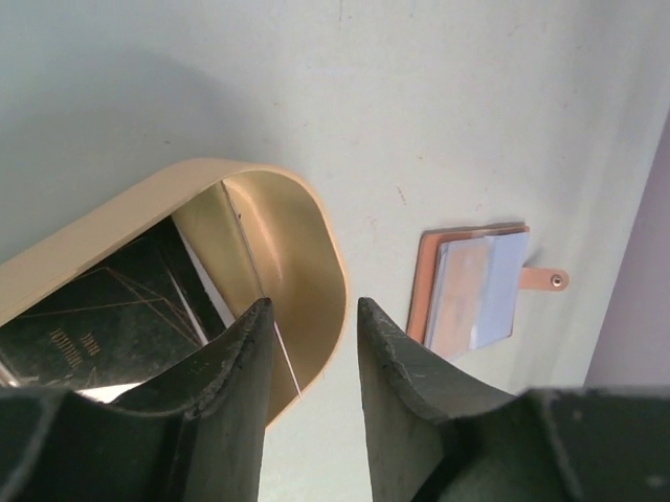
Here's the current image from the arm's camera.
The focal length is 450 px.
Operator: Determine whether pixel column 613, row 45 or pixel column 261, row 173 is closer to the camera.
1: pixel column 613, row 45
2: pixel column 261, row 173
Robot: 2
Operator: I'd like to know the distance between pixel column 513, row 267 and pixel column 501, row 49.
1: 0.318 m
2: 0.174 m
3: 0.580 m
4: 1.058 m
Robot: 2
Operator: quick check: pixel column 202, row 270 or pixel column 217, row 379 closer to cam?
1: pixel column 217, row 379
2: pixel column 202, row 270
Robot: 1
